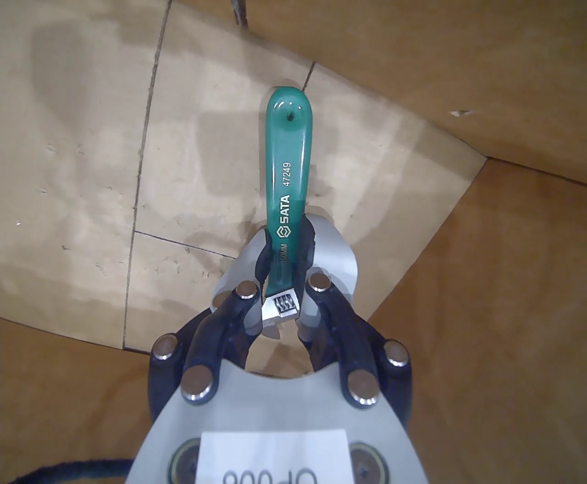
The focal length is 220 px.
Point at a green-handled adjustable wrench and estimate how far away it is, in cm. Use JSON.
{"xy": [288, 128], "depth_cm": 9.8}
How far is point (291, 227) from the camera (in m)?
0.120
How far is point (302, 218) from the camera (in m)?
0.118
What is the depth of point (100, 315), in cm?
15.2
